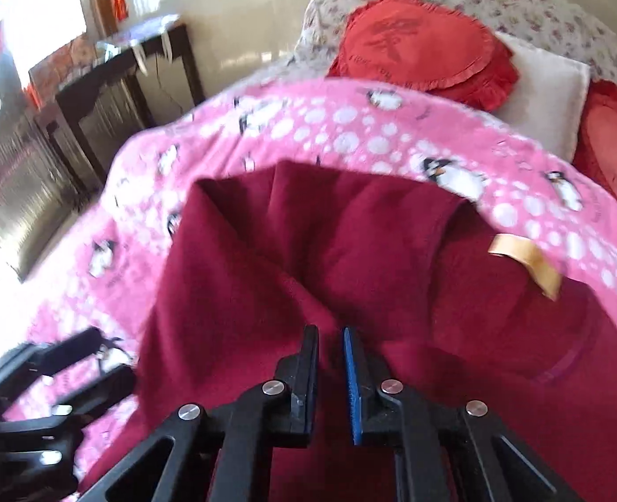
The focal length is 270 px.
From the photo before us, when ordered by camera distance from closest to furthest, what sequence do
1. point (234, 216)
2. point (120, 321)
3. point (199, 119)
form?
point (234, 216), point (120, 321), point (199, 119)

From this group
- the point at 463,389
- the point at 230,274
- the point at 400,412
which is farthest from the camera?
the point at 230,274

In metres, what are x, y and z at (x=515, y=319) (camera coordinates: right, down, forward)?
(0.102, 0.033, 0.104)

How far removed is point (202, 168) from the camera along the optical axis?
23.3cm

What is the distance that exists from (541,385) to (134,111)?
255.1 centimetres

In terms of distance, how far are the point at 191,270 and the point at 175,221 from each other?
10.3cm

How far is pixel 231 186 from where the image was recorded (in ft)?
0.59

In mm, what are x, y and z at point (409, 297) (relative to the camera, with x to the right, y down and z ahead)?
(50, 23, 128)

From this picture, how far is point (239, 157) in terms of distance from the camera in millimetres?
223

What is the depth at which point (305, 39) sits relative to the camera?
2.143 ft

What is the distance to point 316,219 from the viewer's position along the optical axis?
15.6 cm

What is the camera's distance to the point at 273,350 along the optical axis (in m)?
0.13

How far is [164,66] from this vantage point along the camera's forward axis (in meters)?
1.11

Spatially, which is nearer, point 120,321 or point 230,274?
point 230,274

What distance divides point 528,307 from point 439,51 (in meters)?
0.49

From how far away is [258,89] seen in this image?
0.47 meters

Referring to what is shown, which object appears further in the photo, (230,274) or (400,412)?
(230,274)

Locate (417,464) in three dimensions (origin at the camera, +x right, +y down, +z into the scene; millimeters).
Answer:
(23, 46, 42)

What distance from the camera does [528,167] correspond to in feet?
0.57

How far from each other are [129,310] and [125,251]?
6.6cm

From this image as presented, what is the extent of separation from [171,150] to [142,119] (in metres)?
2.20

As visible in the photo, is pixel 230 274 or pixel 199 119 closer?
pixel 230 274

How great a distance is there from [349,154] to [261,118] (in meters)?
0.10
